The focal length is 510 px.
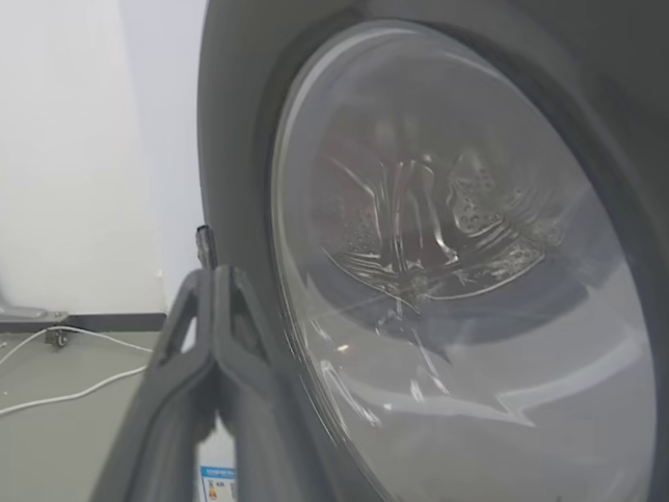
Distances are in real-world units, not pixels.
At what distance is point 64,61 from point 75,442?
0.762 metres

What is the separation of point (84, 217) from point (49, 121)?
230 millimetres

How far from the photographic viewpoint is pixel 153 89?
0.446 metres

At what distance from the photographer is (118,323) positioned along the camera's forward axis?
1.213 meters

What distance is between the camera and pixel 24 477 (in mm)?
784

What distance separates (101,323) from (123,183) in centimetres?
38.2

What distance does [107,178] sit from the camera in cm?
106.9

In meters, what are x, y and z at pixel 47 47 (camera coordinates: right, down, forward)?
(-0.590, -0.424, 0.958)

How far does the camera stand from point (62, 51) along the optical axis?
3.156 feet

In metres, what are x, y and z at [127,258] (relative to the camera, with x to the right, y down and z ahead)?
(-0.491, 0.018, 1.146)

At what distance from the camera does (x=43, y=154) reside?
1043mm

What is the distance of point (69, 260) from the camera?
1.145 metres

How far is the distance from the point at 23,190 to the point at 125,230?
0.257m

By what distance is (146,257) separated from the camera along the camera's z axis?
3.733 feet

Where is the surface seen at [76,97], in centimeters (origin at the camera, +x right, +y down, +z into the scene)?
(-54.6, -32.9, 100.0)

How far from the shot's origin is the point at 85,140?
1036mm
